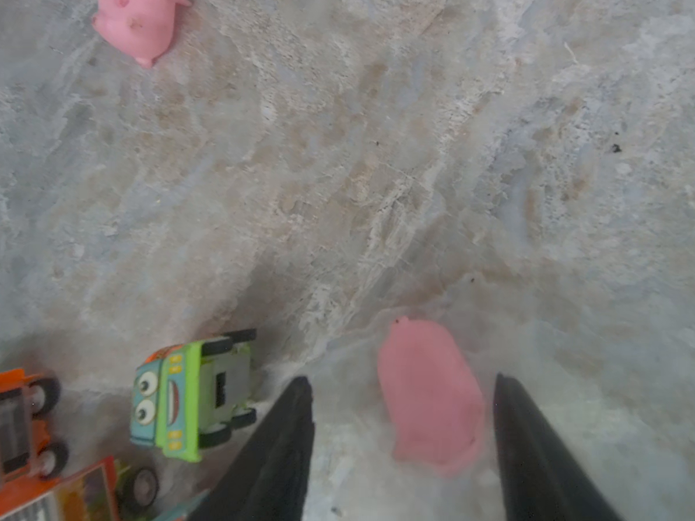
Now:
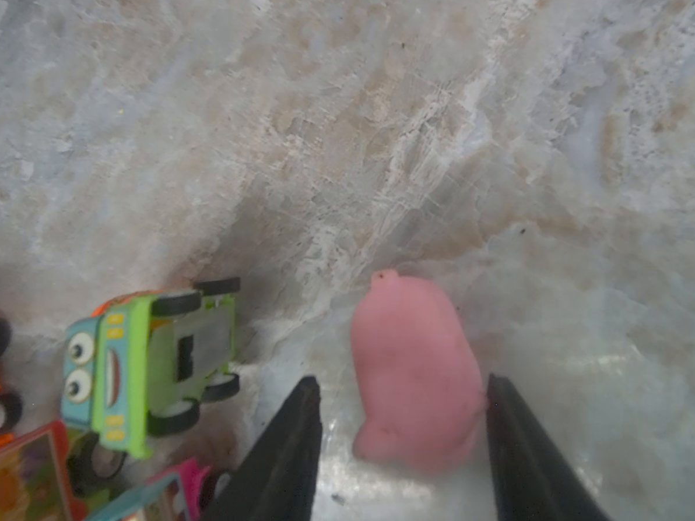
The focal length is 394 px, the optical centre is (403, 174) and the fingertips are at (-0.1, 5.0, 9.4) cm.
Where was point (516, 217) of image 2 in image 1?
[467, 269]
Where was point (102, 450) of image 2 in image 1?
[141, 482]
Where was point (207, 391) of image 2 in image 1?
[234, 420]
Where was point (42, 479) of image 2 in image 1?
[98, 504]
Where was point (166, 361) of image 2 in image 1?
[209, 391]
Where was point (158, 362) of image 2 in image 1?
[204, 390]
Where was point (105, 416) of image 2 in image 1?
[167, 432]
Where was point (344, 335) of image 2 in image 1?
[338, 372]
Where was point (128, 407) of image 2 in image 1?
[185, 424]
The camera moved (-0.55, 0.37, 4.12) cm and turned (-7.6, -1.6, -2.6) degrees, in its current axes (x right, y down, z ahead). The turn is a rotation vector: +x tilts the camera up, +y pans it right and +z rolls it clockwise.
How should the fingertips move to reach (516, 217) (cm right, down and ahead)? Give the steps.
In image 1: (467, 269)
Lens distortion: small
Without the rotation = (467, 269) rotated by (7.6, 1.6, 2.6) degrees = (474, 218)
Parallax in x = 474 − 516 = -42 px
Pixels from centre = 474 − 403 = 71 px
Depth = (focal length × move right − pixels from centre × move ahead) / parallax = (394 × (-0.55) − 71 × 4.12) / (-42) = (-216.7 − 292.52) / (-42) = -509.22 / (-42) = 12.1 cm
Right of the camera = (x − centre x) × depth / focal length = (516 − 403) × 12.1 / 394 = 3.5 cm
Down from the camera = (y − centre y) × depth / focal length = (217 − 174) × 12.1 / 394 = 1.3 cm
Offset = (right, down, depth) − fingertips = (3.5, 1.3, 12.1) − (-0.1, 5.0, 9.4) = (3.6, -3.7, 2.7) cm
Would closing now pinch that exact spot? no
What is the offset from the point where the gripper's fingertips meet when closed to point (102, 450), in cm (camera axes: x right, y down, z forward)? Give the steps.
In image 1: (141, 482)
Lens distortion: small
Without the rotation = (141, 482) rotated by (7.6, 1.6, 2.6) degrees = (166, 391)
Parallax in x = 166 − 102 = 64 px
Pixels from centre = 166 − 403 = -237 px
Depth = (focal length × move right − pixels from centre × move ahead) / parallax = (394 × (-0.55) − (-237) × 4.12) / 64 = (-216.7 − (-976.44)) / 64 = 759.74 / 64 = 11.9 cm
Right of the camera ≈ -9.1 cm
Down from the camera ≈ 7.9 cm
Offset = (right, down, depth) − fingertips = (-9.1, 7.9, 11.9) − (-0.1, 5.0, 9.4) = (-9.0, 2.9, 2.5) cm
Would closing now pinch that exact spot? no
